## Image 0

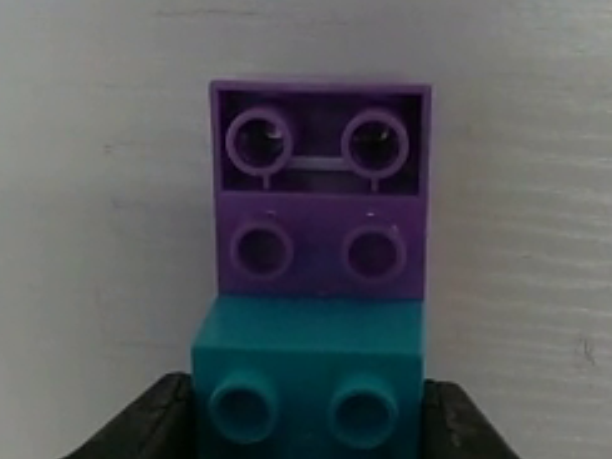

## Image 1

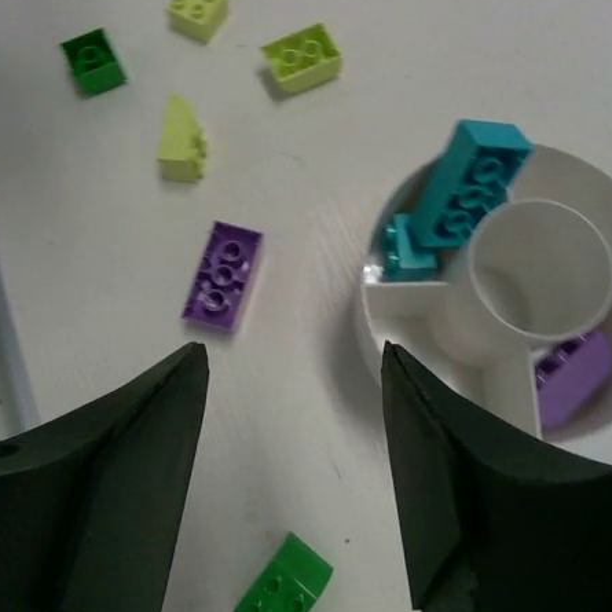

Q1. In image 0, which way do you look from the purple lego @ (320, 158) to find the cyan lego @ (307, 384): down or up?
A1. Down.

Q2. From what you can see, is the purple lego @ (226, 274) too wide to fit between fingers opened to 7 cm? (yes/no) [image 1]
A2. No.

